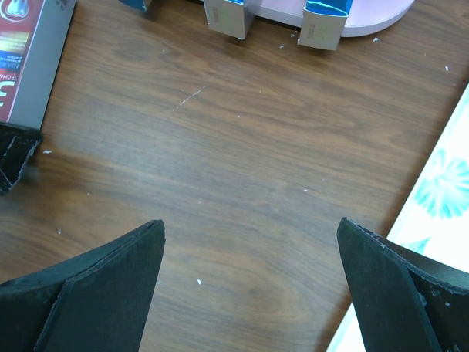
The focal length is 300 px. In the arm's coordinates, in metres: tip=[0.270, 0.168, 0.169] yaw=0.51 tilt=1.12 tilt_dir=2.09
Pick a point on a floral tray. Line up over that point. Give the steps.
Floral tray: at (443, 223)
Where the gripper would land: (253, 245)
Gap right in the picture ≈ 0.188 m
Gap up in the picture ≈ 0.022 m
Picture right, in the arm's axes = (cos(yaw), sin(yaw)) = (cos(0.51), sin(0.51)) = (0.873, 0.488)
Picture up, in the arm's axes = (-sin(yaw), cos(yaw)) = (-0.488, 0.873)
Move = gap right × picture right + gap up × picture up = 0.188 × (0.873, 0.488) + 0.022 × (-0.488, 0.873) = (0.153, 0.111) m
Goal = tip + move = (0.270, 0.168) + (0.153, 0.111) = (0.423, 0.279) m
Distance to move = √(0.153² + 0.111²) = 0.189 m
Lined up already (within 0.02 m)? 0.189 ≥ 0.02, so no
